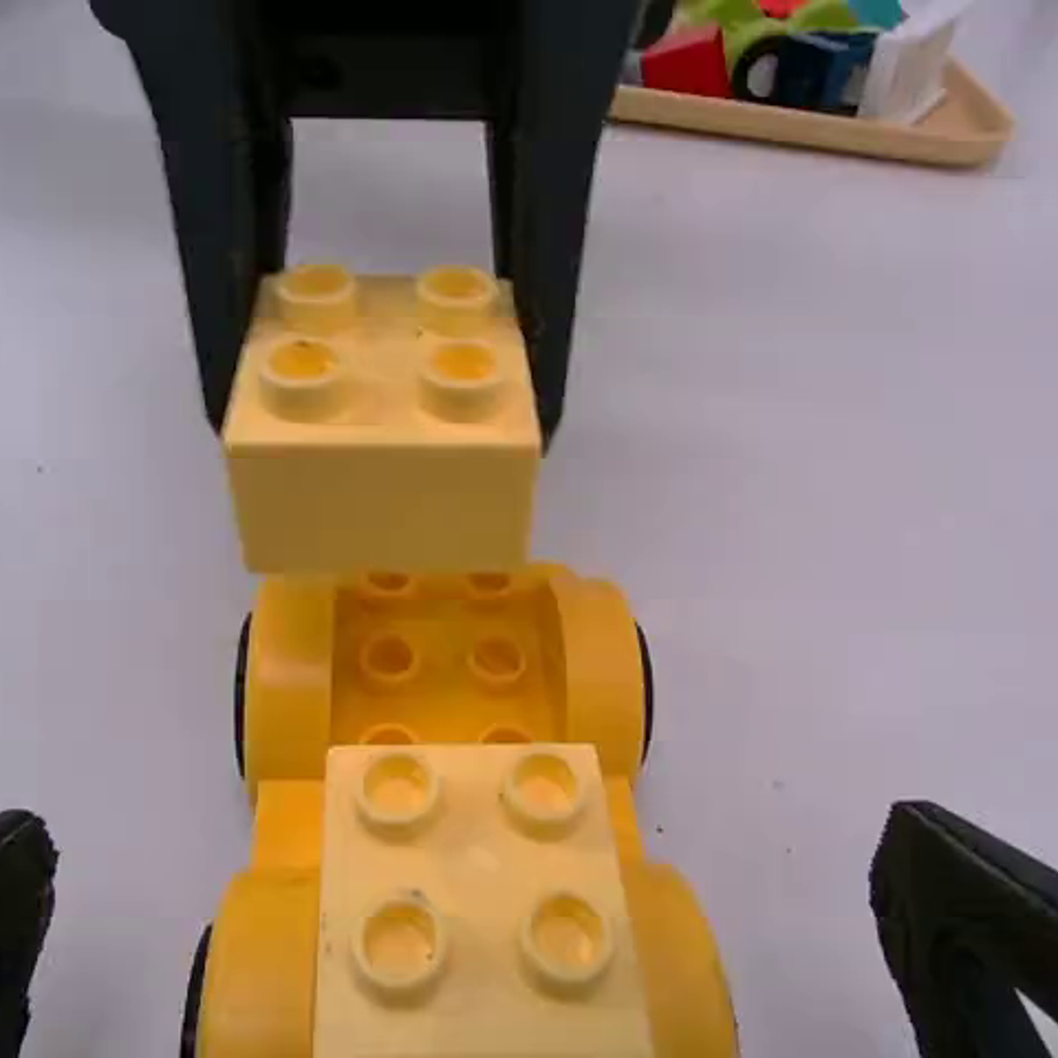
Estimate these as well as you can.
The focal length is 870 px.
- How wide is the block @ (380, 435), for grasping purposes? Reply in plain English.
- In reality, the block @ (380, 435) is 3.2 centimeters wide.
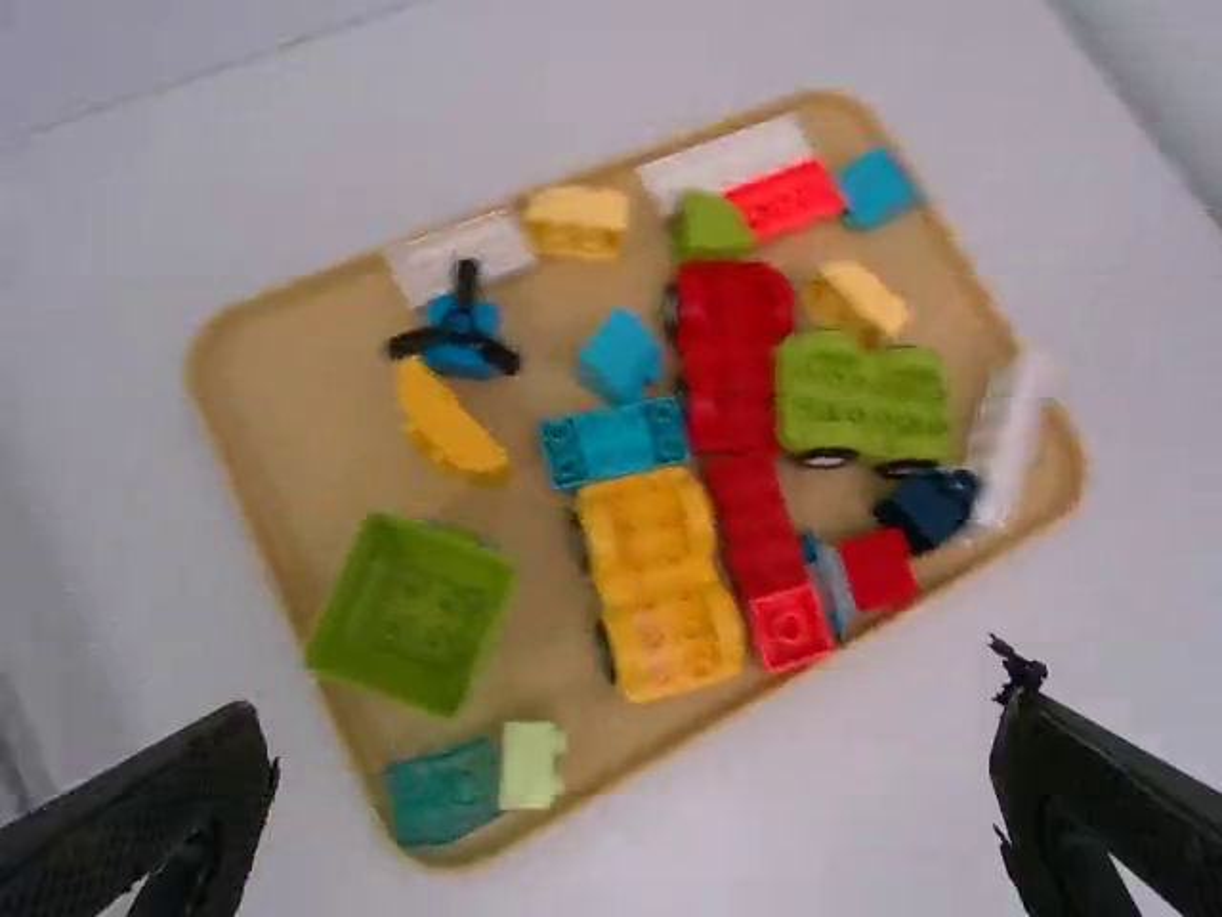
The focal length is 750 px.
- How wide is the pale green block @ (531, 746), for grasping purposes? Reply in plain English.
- In reality, the pale green block @ (531, 746) is 2.1 centimeters wide.
